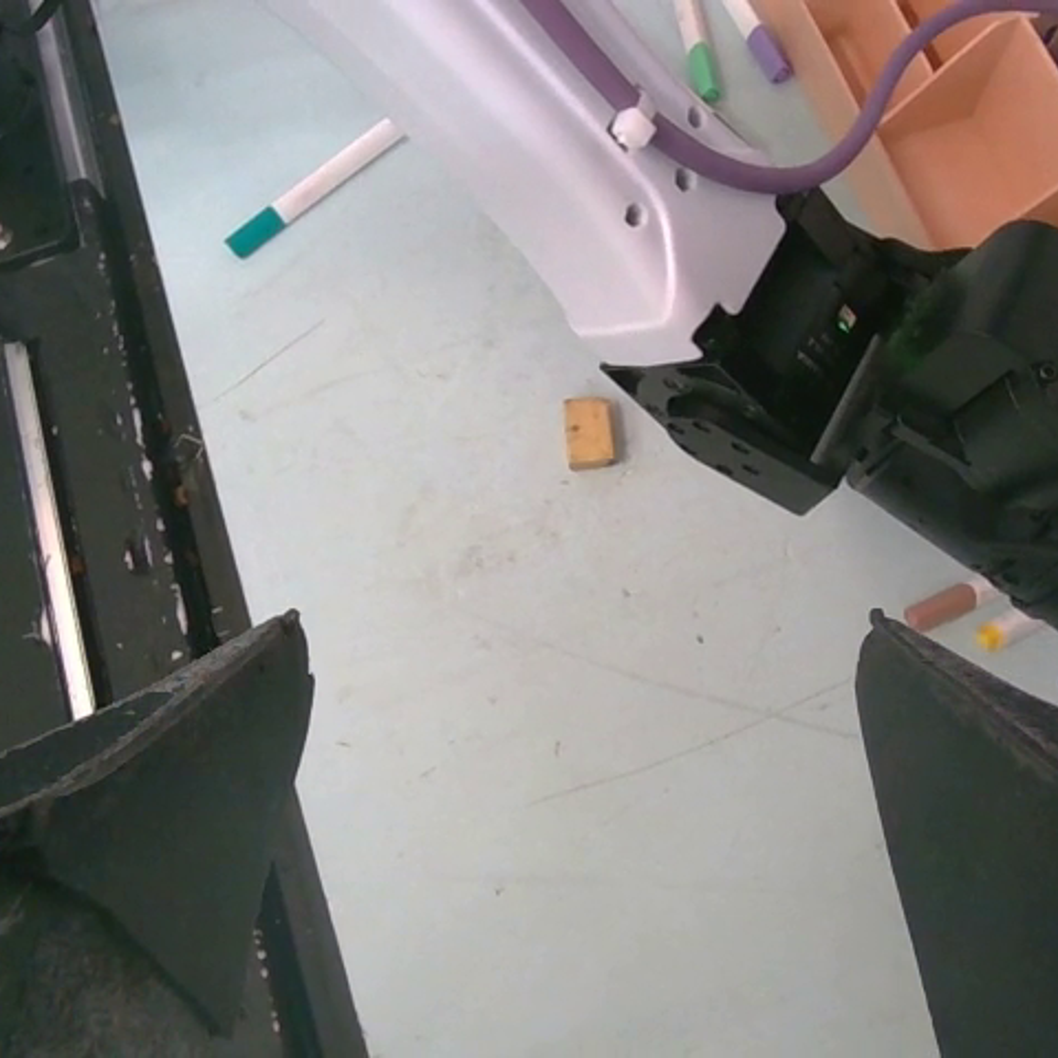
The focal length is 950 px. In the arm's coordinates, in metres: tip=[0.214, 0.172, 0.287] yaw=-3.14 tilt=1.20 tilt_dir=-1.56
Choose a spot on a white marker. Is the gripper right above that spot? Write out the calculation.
White marker: at (366, 148)
Where the gripper would land: (608, 759)
Error right in the image ≈ -0.125 m
Error up in the image ≈ 0.312 m
Image right, in the arm's axes = (cos(yaw), sin(yaw)) = (cos(-3.14), sin(-3.14)) = (-1.000, -0.002)
Image up, in the arm's axes = (-sin(yaw), cos(yaw)) = (0.002, -1.000)
Move = error right × image right + error up × image up = -0.125 × (-1.000, -0.002) + 0.312 × (0.002, -1.000) = (0.126, -0.312) m
New position = tip + move = (0.214, 0.172) + (0.126, -0.312) = (0.340, -0.140) m
Length of the move = √(0.126² + (-0.312)²) = 0.336 m
Lined up (within 0.02 m)? 0.336 ≥ 0.02, so no
